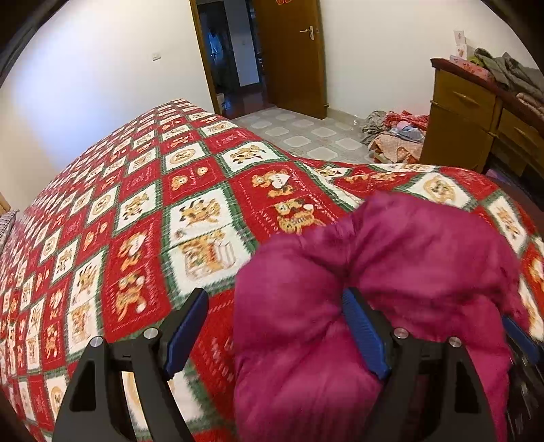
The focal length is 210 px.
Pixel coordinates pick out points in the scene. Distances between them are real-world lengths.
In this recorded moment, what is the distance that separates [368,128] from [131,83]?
6.588 ft

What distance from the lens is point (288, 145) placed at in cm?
146.1

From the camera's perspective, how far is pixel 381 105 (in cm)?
128.9

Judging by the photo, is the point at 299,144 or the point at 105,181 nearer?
the point at 105,181

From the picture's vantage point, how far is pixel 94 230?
0.767 feet

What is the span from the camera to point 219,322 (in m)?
0.136

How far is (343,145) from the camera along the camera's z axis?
55.00 inches

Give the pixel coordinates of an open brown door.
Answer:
(289, 51)

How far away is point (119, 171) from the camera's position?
349mm

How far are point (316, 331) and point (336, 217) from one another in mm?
114

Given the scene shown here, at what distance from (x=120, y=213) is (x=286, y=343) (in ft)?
0.938

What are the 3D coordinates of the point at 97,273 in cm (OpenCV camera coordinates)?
(-21.0, 4.6, 17.8)

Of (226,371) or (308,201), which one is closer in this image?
(226,371)

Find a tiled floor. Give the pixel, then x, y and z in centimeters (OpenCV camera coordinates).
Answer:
(299, 136), at (18.4, -77.3, 154.7)

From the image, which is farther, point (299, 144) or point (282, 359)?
point (299, 144)

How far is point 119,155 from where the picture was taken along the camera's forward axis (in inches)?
16.56

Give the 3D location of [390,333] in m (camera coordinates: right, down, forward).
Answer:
(0.046, 0.041, 0.070)

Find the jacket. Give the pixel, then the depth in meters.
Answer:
[374,292], 0.115 meters

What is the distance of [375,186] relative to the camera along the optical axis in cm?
21.6

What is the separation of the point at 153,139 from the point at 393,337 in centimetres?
58.0
